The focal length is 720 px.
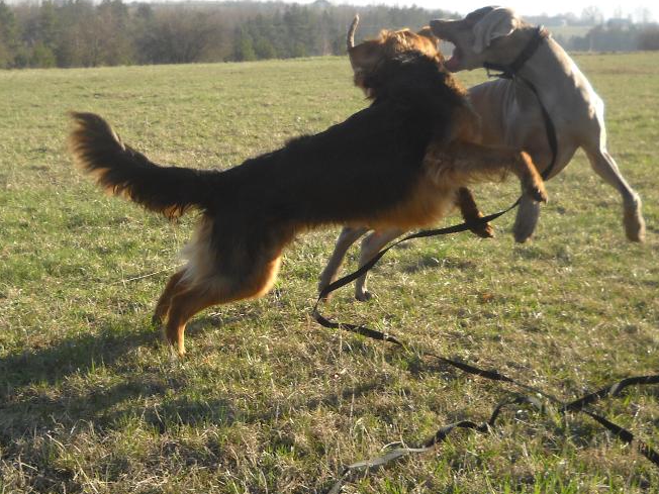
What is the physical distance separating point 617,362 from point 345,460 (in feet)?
6.91

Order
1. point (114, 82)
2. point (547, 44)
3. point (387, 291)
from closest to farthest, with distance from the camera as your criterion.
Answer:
1. point (547, 44)
2. point (387, 291)
3. point (114, 82)

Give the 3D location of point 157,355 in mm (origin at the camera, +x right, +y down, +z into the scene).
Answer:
(-1090, 684, 4512)

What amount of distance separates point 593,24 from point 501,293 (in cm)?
7342

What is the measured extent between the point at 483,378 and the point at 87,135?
8.91 feet

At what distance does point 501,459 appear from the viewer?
11.3 ft

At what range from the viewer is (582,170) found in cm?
1153

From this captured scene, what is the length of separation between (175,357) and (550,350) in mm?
2377

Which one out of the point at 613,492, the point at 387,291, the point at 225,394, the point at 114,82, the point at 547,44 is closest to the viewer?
the point at 613,492

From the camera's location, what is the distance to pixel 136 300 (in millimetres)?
5455

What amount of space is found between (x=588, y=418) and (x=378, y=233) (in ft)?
6.62

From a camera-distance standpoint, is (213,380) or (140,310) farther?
(140,310)

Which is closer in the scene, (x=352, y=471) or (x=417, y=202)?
(x=352, y=471)

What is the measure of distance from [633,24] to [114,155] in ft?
271

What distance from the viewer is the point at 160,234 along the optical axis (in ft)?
24.0

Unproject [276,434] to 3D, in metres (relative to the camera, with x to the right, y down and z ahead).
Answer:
(-0.27, 0.93, 3.63)

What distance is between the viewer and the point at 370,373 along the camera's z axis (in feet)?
14.3

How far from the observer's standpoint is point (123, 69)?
133 ft

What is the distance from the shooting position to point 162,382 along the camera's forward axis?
4.17 metres

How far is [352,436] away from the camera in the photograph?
11.8 ft

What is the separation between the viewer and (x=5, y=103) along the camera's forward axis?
19.8 meters

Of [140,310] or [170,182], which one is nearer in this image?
[170,182]

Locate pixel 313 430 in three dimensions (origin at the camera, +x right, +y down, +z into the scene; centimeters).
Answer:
(-8, 92, 365)
